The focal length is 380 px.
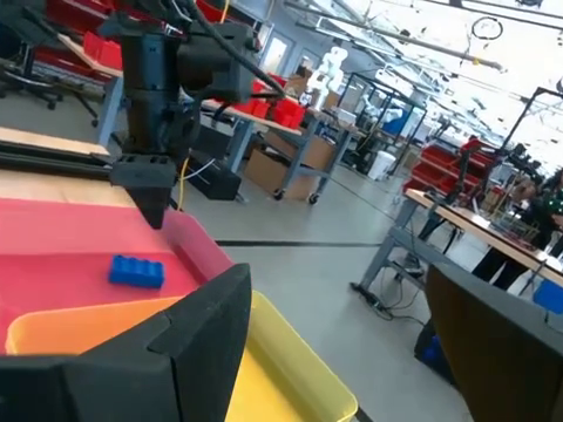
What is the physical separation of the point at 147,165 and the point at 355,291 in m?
2.543

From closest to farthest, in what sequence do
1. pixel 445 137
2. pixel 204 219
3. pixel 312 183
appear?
pixel 204 219, pixel 312 183, pixel 445 137

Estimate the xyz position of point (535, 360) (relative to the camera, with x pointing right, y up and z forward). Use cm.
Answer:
(4.3, -2.5, 6.1)

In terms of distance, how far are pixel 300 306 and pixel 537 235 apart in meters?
1.656

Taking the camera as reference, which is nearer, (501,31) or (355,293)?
(355,293)

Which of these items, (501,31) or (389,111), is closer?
(501,31)

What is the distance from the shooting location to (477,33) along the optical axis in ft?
14.537

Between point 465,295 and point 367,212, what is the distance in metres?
4.974

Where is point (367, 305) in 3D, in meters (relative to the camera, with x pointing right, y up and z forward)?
(0.598, -0.653, 2.590)

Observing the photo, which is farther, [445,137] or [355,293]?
[445,137]

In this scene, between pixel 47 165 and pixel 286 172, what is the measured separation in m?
3.160

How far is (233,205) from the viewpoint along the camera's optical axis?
3225 millimetres

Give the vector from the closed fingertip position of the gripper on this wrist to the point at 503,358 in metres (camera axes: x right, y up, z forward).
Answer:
(0.026, -0.009, -0.039)

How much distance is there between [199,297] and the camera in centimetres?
8.2

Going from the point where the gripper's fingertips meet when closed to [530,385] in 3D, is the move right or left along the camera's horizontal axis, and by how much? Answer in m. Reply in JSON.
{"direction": "right", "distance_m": 0.026}

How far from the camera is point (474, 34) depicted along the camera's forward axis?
4.465 metres

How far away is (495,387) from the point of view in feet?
0.237

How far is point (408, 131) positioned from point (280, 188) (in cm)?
236.9

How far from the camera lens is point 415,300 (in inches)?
115.87

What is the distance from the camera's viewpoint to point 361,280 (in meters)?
2.845

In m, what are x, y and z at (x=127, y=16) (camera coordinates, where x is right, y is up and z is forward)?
(-0.152, 0.191, 0.381)

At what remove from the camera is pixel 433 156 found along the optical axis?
465.6 centimetres

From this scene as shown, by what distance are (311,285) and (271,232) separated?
66.3 cm

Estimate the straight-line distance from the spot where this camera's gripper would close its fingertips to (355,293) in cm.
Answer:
269.8

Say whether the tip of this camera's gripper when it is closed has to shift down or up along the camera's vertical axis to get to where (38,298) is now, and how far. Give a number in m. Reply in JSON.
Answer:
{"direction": "down", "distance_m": 0.071}

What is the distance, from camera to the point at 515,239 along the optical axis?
225.0cm

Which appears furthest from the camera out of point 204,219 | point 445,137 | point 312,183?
point 445,137
